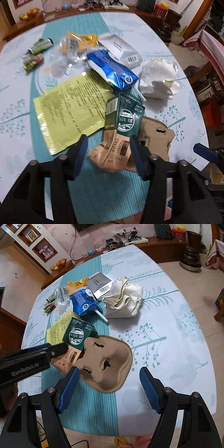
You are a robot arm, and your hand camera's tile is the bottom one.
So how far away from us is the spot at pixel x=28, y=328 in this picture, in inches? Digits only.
17.0
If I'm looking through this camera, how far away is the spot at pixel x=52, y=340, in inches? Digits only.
10.9
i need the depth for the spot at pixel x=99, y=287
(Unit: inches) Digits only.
11.2
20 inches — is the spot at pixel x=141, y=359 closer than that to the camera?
Yes.
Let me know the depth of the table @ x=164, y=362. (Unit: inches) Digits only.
6.9
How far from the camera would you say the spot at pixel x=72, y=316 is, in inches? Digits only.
10.8
